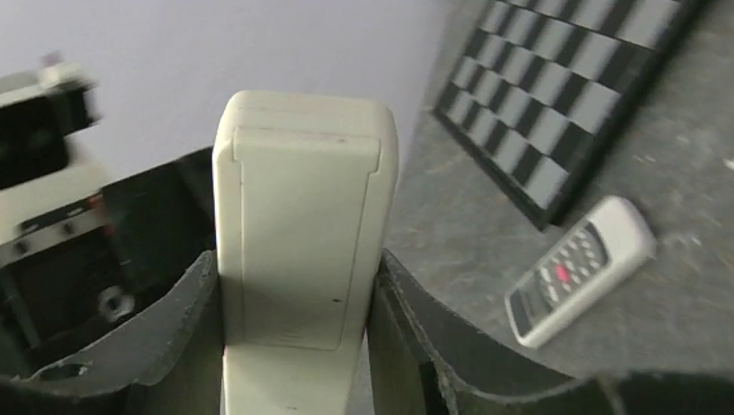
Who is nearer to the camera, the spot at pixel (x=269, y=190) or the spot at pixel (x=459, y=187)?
The spot at pixel (x=269, y=190)
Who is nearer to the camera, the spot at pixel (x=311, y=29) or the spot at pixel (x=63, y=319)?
The spot at pixel (x=63, y=319)
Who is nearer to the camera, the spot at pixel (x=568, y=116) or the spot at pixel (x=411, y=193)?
The spot at pixel (x=568, y=116)
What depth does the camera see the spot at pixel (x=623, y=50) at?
46.3 centimeters
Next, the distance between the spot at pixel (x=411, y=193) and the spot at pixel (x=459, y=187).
12.1 centimeters
